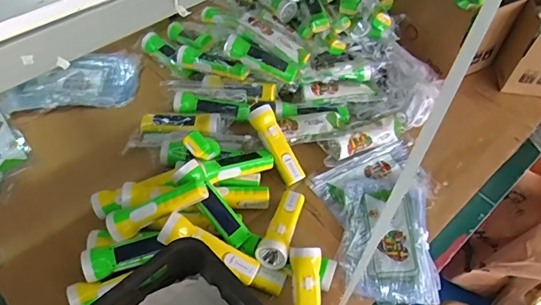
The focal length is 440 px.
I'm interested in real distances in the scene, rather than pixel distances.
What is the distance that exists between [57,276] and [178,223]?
26.3 cm

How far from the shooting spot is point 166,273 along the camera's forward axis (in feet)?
2.181

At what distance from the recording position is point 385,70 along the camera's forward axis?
3.447 feet

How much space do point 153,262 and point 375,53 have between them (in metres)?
0.731

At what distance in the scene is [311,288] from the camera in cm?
70.4

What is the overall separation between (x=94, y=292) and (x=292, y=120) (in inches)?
19.43

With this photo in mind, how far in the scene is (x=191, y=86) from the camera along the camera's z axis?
1.045 meters

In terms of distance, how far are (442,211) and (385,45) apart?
0.425m

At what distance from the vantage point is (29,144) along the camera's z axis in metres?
0.930

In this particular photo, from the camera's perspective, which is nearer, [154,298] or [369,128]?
[154,298]

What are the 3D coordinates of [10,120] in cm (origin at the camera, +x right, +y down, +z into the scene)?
(-56.7, -6.9, 95.4)

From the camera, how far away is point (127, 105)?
3.336 feet

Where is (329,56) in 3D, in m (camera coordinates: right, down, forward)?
(0.143, -0.230, 1.053)

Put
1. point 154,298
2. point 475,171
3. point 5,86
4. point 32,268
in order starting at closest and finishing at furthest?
point 5,86 < point 154,298 < point 32,268 < point 475,171

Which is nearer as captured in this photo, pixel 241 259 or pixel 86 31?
pixel 86 31

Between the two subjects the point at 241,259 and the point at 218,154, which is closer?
the point at 241,259

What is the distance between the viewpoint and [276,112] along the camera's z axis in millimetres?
977

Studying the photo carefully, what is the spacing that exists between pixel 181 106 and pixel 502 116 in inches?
29.03

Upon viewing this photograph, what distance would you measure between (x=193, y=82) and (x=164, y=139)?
19.4 cm

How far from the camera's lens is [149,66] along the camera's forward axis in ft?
3.633

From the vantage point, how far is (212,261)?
2.118 feet

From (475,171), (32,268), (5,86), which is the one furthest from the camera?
(475,171)

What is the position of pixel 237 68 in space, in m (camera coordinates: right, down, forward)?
(-0.076, -0.190, 0.993)
